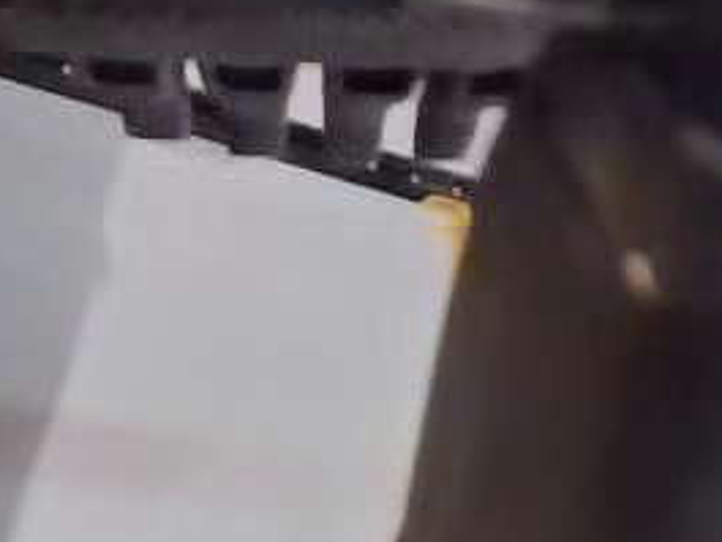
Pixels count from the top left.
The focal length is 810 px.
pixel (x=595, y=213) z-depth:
52 millimeters
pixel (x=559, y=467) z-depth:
56 millimeters
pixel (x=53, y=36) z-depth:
68 millimeters
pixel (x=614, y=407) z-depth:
52 millimeters
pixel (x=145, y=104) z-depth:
103 millimeters
